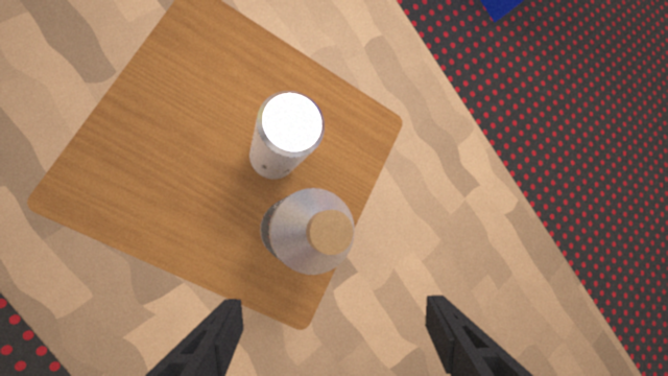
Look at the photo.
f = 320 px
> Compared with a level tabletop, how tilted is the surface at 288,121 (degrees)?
0°.
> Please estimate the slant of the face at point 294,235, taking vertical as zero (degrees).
34°.
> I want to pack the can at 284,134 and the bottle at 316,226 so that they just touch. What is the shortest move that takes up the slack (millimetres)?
24 mm.
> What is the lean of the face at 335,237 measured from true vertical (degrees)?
90°.
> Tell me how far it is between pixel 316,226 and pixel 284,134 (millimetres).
78 mm.
